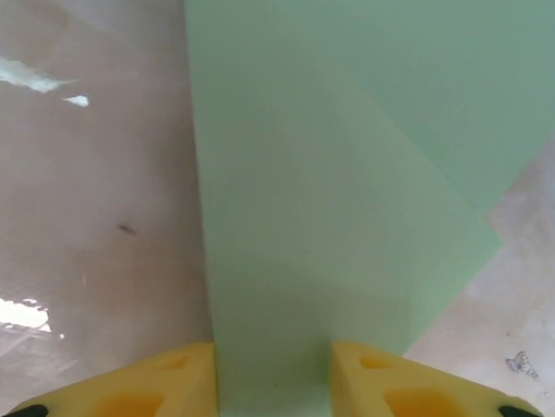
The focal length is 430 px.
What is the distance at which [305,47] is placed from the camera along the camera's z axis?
0.087 metres

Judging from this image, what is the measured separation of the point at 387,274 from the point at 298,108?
1.75 inches

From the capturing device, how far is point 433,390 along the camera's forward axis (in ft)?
0.230

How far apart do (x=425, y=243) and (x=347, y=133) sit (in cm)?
3.4

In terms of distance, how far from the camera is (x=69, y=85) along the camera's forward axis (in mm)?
79

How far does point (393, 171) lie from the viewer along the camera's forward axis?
9.8 cm

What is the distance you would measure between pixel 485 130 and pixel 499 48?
1.8 cm

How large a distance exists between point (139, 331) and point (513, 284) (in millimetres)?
97

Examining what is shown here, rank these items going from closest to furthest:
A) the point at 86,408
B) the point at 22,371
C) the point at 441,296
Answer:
the point at 86,408 < the point at 22,371 < the point at 441,296

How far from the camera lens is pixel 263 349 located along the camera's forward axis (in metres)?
0.098

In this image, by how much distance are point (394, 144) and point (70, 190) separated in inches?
2.71

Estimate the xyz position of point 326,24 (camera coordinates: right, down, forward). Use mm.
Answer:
(10, -38, 87)

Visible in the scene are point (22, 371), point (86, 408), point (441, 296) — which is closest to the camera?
point (86, 408)

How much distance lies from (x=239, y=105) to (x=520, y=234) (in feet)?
0.267

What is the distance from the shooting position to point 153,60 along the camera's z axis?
8.1 centimetres

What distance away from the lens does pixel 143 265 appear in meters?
0.090

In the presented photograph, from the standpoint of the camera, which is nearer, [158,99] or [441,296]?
[158,99]

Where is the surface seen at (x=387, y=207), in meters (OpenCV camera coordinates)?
(0.025, 0.000, 0.099)

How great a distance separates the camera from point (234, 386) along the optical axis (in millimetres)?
98

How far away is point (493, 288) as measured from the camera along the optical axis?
0.115m

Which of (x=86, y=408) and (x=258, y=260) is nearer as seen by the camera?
(x=86, y=408)

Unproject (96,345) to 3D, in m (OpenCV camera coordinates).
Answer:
(-0.039, 0.029, 0.092)
